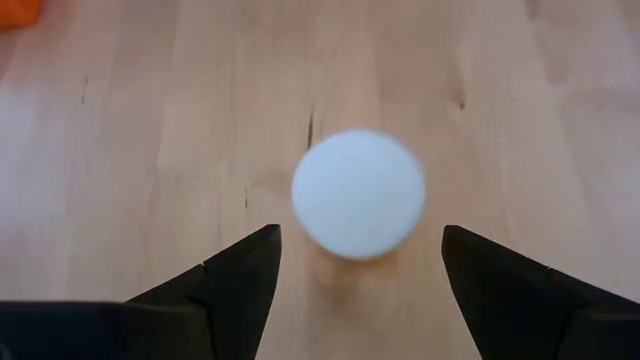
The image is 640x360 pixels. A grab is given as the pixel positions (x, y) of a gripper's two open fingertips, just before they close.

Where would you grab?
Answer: [[280, 217], [442, 202]]

